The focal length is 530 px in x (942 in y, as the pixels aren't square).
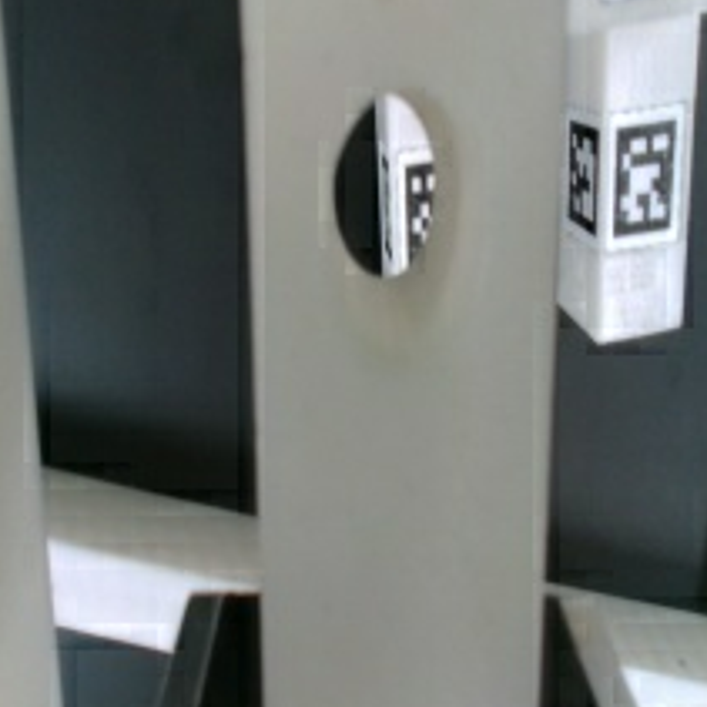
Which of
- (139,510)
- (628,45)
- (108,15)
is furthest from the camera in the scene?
(139,510)

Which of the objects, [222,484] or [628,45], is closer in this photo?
[628,45]

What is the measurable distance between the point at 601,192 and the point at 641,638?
107 millimetres

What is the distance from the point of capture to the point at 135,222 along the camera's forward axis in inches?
8.11

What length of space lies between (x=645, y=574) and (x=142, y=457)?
220 mm

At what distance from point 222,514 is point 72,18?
0.121 m

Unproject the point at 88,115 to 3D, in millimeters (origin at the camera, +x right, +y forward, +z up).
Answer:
(-99, 199, 50)

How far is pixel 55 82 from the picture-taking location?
0.196 m

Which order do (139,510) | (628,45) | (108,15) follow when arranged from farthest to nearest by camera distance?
1. (139,510)
2. (108,15)
3. (628,45)

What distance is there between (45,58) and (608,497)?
244 mm

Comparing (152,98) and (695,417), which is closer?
(152,98)

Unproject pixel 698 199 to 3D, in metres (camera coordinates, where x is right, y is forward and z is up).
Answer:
(0.133, 0.206, 0.034)

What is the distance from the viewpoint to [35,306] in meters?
0.211

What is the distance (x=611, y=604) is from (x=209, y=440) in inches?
6.97

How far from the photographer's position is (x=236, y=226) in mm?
207

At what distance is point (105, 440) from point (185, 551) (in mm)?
47

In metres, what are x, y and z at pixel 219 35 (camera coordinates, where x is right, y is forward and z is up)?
(-0.049, 0.194, 0.066)

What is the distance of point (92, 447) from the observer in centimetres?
22.2

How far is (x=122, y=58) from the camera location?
7.69 inches

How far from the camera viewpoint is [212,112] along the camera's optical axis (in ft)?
0.653

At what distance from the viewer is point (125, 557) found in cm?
20.0

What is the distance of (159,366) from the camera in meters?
0.216
